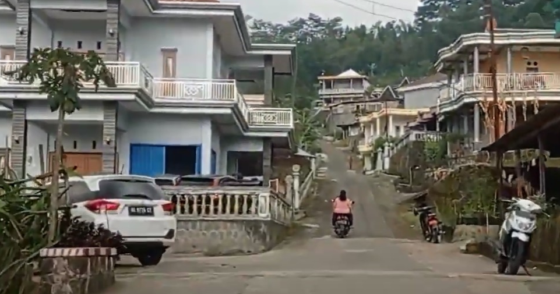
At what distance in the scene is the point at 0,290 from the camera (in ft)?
38.4

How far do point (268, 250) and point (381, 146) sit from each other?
132 feet

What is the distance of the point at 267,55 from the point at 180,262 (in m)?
19.4

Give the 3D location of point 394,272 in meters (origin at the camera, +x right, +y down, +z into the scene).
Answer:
(1.81, 1.98, 14.54)

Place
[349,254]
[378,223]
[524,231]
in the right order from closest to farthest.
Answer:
1. [524,231]
2. [349,254]
3. [378,223]

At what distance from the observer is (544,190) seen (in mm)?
25144

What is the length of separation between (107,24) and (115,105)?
252cm

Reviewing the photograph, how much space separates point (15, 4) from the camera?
95.8 ft

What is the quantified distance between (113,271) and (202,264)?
16.4ft

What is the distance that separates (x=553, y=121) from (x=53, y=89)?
33.7 ft

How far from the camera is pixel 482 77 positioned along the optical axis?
137 ft

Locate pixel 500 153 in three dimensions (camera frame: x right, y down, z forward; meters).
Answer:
(6.65, 0.19, 27.56)

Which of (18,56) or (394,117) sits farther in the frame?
(394,117)

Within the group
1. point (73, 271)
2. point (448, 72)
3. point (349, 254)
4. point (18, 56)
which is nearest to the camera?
point (73, 271)

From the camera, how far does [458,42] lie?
43.6 metres

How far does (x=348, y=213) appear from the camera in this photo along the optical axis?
2907 cm

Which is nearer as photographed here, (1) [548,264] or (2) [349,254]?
(1) [548,264]

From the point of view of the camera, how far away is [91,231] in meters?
11.8

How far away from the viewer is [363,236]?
1222 inches

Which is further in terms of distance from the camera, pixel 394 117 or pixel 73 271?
pixel 394 117

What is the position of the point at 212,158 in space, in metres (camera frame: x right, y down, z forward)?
(-2.35, 0.41, 32.34)

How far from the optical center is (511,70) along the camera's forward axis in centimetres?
4192

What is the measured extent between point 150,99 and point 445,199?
452 inches
